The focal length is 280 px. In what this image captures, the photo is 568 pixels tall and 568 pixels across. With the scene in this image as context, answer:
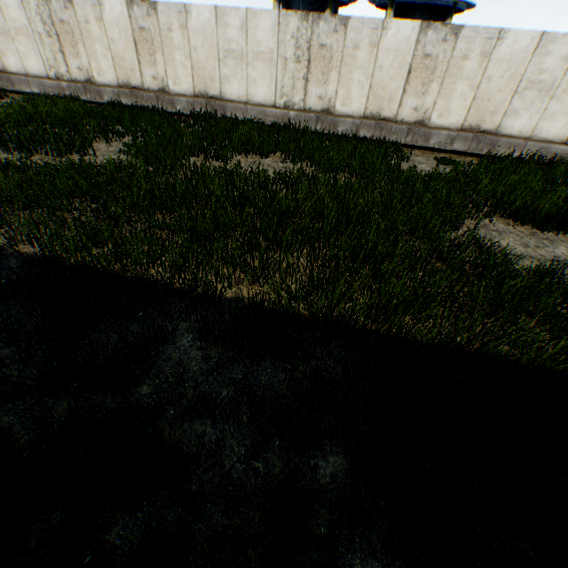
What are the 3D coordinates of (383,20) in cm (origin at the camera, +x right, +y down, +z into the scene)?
(338, -891, 962)

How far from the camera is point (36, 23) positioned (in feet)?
39.8

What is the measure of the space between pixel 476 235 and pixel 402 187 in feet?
7.61

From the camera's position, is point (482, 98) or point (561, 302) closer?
point (561, 302)

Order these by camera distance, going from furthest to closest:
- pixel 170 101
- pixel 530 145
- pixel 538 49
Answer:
pixel 170 101 → pixel 530 145 → pixel 538 49

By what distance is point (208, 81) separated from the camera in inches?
470

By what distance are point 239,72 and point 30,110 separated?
7.67 metres

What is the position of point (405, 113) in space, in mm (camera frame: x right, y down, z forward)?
(4692, -6617, 11000)

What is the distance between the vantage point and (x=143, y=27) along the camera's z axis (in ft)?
37.2

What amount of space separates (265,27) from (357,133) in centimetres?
506

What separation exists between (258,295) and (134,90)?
47.0ft

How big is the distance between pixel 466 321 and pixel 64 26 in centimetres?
1822

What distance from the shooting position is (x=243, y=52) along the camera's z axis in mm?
11055

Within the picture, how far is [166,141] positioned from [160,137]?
0.92m

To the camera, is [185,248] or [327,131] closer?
[185,248]

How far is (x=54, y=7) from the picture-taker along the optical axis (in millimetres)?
11633

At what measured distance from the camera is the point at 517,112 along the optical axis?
33.5ft

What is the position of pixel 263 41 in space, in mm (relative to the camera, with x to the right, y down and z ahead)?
(-786, -9148, 10703)

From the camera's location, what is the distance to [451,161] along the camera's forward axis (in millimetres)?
10336

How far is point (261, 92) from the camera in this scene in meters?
11.7

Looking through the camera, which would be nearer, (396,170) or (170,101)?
(396,170)

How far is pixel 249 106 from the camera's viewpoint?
12.1 m

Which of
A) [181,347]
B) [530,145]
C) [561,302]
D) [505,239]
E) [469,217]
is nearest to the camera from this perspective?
[181,347]
